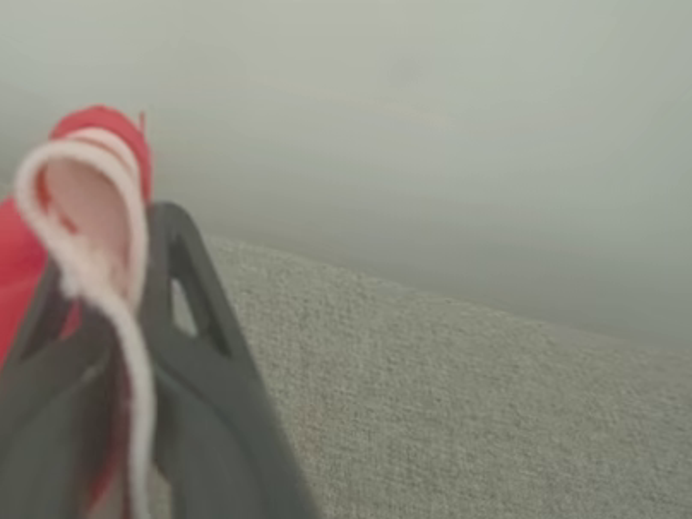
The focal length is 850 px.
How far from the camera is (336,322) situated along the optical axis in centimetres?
25.9

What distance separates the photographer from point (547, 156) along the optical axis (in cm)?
38.4

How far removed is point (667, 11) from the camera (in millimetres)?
335

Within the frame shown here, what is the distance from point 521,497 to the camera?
23.4 cm

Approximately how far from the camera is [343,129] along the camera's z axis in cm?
37.8

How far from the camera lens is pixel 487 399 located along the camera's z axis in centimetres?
25.5

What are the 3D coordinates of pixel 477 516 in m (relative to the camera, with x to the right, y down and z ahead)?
(0.032, 0.064, 0.225)

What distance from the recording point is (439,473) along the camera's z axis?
231 mm

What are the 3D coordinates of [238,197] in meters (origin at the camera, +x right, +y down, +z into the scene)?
(-0.052, -0.030, 0.407)

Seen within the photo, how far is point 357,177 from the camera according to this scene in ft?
1.300

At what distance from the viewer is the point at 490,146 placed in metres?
0.381

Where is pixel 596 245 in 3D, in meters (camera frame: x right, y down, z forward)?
(0.113, -0.007, 0.418)

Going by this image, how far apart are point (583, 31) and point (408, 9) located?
6.6cm
